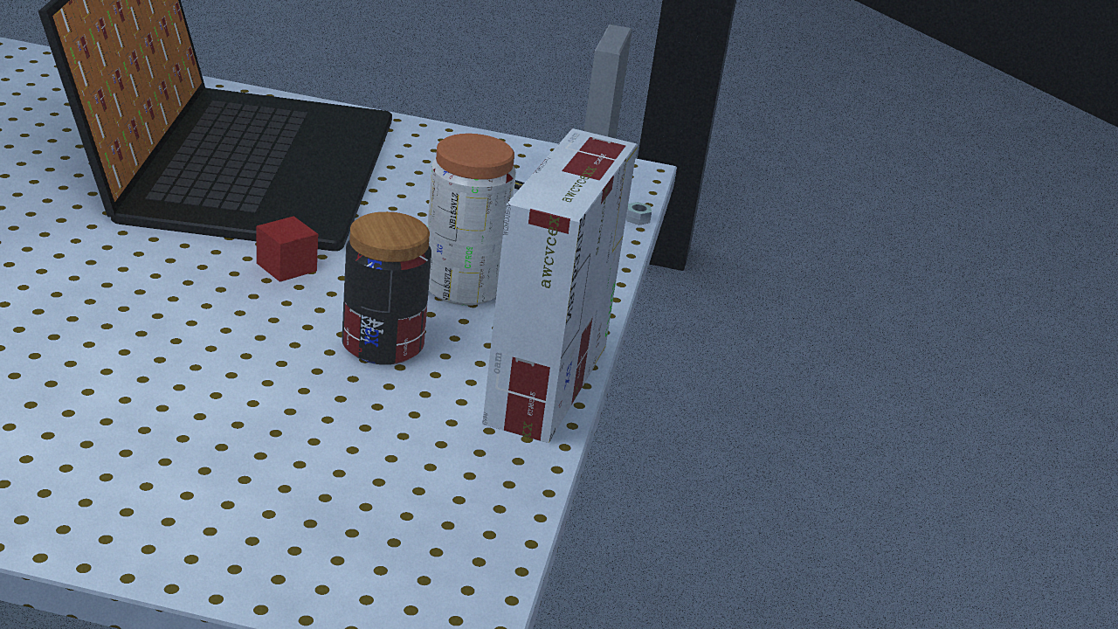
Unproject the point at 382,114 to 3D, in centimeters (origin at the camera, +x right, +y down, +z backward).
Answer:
(-20.9, -23.6, -167.0)

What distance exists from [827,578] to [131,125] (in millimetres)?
1184

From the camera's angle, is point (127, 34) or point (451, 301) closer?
point (451, 301)

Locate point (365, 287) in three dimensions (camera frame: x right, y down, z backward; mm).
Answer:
(-163, -22, -1191)

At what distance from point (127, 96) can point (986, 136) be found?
2703 mm

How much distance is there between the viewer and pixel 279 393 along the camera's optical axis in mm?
1179

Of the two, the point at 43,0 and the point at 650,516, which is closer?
the point at 650,516

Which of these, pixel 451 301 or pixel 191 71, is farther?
pixel 191 71

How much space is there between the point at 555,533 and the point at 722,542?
108.2 cm

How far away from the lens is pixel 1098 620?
205.2 centimetres

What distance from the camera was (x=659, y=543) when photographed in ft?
6.841

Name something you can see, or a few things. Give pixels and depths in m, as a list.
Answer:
- nut (638,213): 1.520 m
- box (556,282): 1.088 m

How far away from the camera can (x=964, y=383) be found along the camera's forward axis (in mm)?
2581

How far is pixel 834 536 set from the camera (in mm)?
2148

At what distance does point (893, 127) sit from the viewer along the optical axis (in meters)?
3.633

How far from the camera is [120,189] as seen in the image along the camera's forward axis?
140.6 centimetres

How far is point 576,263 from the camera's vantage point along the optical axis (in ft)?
3.551

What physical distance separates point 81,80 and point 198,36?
93.21 inches
